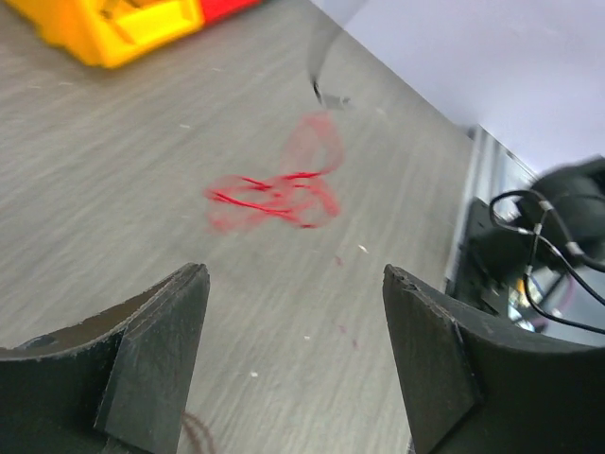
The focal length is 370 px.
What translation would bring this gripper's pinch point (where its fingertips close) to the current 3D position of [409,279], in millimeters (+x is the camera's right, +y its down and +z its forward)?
(38, -2, -29)

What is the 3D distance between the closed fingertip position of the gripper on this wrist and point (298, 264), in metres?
0.153

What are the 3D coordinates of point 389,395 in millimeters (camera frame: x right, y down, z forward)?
(66, 127, 281)

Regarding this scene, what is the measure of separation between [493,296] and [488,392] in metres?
0.370

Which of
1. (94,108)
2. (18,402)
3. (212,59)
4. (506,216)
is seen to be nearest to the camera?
(18,402)

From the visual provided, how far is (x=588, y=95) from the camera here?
1.767 ft

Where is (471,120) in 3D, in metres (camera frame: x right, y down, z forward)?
(0.286, -0.184, 0.627)

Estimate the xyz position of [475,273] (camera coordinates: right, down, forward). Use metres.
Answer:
(0.185, 0.048, 0.397)

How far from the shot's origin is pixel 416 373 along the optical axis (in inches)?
4.25

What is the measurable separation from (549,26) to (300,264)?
0.503 metres

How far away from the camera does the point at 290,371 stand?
25.3 centimetres

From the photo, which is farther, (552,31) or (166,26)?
(552,31)

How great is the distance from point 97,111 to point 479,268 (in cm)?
39.4

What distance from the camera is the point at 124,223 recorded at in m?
0.248

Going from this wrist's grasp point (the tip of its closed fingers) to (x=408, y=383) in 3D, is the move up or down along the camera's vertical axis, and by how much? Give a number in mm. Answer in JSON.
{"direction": "down", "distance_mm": 30}

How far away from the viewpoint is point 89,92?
0.940ft

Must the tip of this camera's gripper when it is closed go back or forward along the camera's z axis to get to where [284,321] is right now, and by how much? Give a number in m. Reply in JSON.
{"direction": "forward", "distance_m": 0.121}

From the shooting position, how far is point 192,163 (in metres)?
0.301

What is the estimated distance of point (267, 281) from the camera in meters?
0.280

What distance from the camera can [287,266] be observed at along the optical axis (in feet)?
0.971

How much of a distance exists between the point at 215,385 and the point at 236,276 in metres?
0.076

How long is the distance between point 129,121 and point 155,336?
0.247m

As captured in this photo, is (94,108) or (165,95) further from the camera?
(165,95)

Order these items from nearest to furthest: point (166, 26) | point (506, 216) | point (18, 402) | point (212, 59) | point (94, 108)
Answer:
1. point (18, 402)
2. point (94, 108)
3. point (166, 26)
4. point (212, 59)
5. point (506, 216)

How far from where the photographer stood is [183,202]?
0.279m

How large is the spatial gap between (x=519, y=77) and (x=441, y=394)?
617 millimetres

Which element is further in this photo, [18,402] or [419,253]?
[419,253]
